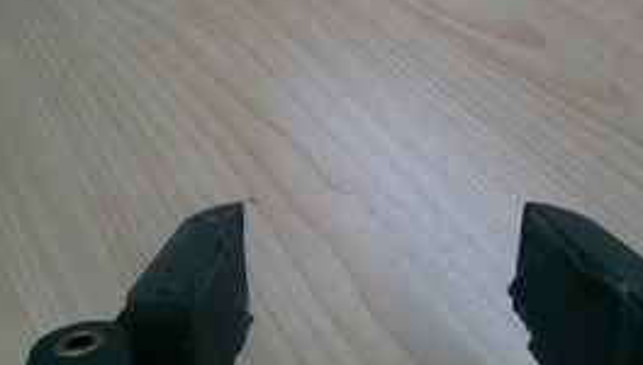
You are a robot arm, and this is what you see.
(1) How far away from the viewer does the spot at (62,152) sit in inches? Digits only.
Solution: 9.0
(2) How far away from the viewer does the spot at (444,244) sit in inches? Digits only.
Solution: 6.7
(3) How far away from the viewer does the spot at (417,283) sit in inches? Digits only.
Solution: 6.5
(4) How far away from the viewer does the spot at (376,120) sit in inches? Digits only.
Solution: 7.8
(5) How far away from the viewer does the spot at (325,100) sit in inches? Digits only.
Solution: 8.2
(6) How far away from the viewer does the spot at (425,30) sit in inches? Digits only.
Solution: 8.4
